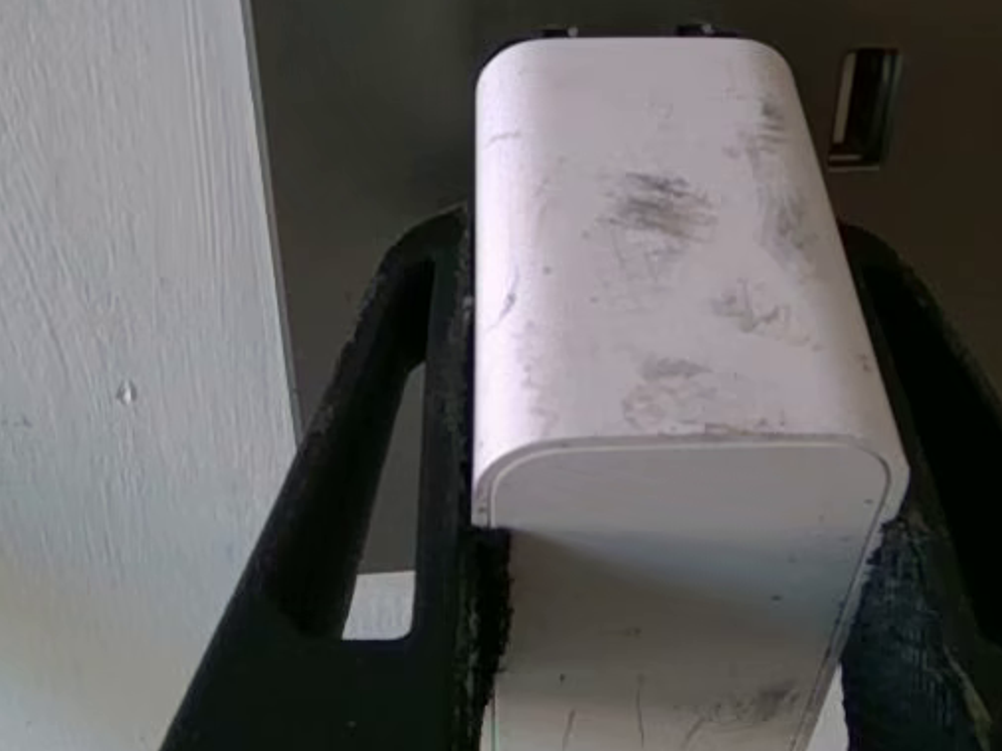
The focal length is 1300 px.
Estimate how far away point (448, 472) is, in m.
0.095
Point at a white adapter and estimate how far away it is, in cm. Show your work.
Position in the image: (694, 468)
Edges: (474, 423), (894, 423)
Size in the image = 894 − 474 = 420 px
Physical size ≈ 2.9 cm
Distance from the camera = focal length × physical size ÷ size in the image = 1300 × 2.9 ÷ 420 = 9.0 cm
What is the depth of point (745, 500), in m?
0.091
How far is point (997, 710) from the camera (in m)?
0.075
